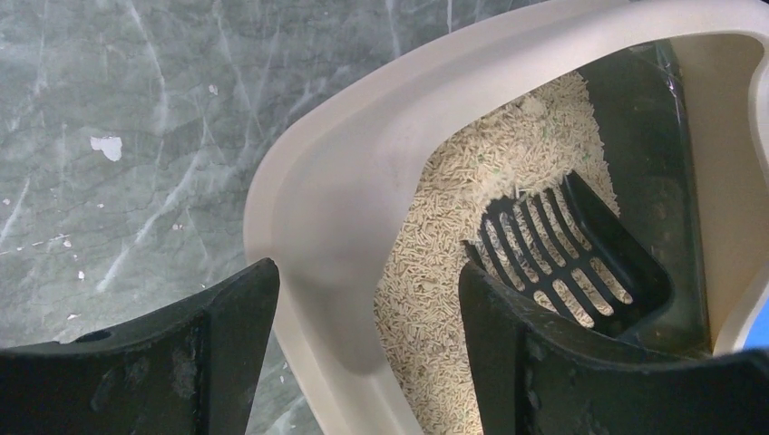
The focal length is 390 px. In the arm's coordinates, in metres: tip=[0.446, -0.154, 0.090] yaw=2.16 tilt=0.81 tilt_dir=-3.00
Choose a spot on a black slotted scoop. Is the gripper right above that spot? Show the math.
Black slotted scoop: at (586, 271)
Where the gripper would land: (314, 227)
Offset right in the image ≈ 0.173 m
Offset up in the image ≈ -0.035 m
Image right, in the arm's axes = (cos(yaw), sin(yaw)) = (cos(2.16), sin(2.16)) = (-0.556, 0.831)
Image up, in the arm's axes = (-sin(yaw), cos(yaw)) = (-0.831, -0.556)
Move = offset right × image right + offset up × image up = 0.173 × (-0.556, 0.831) + (-0.035) × (-0.831, -0.556) = (-0.067, 0.163) m
Target = tip + move = (0.446, -0.154) + (-0.067, 0.163) = (0.379, 0.009) m
Distance to move = √((-0.067)² + 0.163²) = 0.176 m
Lined up (within 0.02 m)? 0.176 ≥ 0.02, so no
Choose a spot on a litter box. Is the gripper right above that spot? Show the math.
Litter box: at (668, 56)
Where the gripper would land: (314, 227)
Offset right in the image ≈ 0.183 m
Offset up in the image ≈ 0.096 m
Image right, in the arm's axes = (cos(yaw), sin(yaw)) = (cos(2.16), sin(2.16)) = (-0.556, 0.831)
Image up, in the arm's axes = (-sin(yaw), cos(yaw)) = (-0.831, -0.556)
Move = offset right × image right + offset up × image up = 0.183 × (-0.556, 0.831) + 0.096 × (-0.831, -0.556) = (-0.182, 0.099) m
Target = tip + move = (0.446, -0.154) + (-0.182, 0.099) = (0.264, -0.055) m
Distance to move = √((-0.182)² + 0.099²) = 0.207 m
Lined up (within 0.02 m)? 0.207 ≥ 0.02, so no
